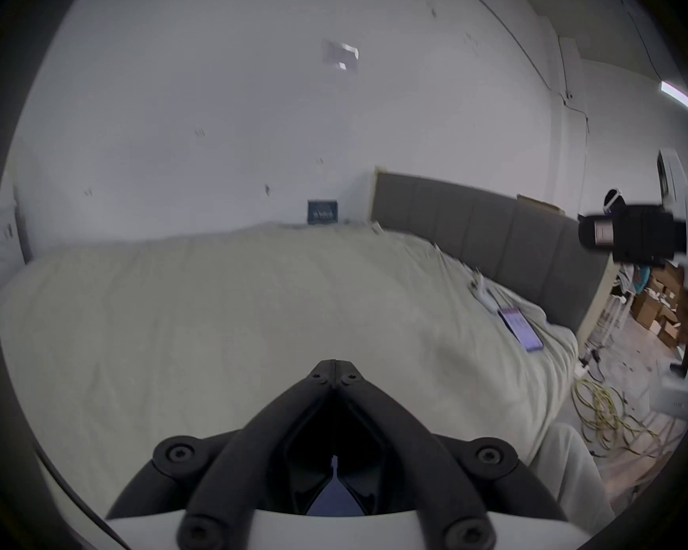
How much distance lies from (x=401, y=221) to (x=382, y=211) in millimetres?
164

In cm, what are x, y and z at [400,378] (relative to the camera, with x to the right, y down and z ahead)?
(9.5, 17.4, 34.7)

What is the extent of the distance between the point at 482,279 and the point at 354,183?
0.90 meters

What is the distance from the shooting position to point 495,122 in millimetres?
1490

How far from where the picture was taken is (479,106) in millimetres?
1345

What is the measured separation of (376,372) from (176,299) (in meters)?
0.46

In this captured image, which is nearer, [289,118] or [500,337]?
[500,337]

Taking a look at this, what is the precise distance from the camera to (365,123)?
3.514 feet

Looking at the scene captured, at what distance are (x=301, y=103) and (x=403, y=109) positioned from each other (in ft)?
2.18

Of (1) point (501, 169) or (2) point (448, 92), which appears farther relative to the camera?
(1) point (501, 169)

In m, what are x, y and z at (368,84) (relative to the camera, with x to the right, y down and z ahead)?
(0.147, -1.068, 0.961)

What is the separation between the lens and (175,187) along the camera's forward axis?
2.595ft

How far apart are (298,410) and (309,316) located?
39.7 centimetres

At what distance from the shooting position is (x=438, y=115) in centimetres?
124.0

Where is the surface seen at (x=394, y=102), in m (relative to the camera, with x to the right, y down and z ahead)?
(0.316, -1.041, 1.075)

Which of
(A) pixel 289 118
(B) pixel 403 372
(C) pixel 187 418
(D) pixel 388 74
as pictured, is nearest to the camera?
(C) pixel 187 418

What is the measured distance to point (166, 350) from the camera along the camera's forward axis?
0.990 feet

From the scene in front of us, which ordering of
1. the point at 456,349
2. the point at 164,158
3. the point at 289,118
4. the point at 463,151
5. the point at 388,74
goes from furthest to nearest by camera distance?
the point at 463,151
the point at 388,74
the point at 289,118
the point at 164,158
the point at 456,349

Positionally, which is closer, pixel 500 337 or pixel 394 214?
pixel 500 337

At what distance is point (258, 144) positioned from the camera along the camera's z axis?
0.89 metres

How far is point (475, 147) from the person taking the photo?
4.996ft

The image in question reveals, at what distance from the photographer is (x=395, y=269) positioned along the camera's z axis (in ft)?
2.26

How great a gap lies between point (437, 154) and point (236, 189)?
1357mm
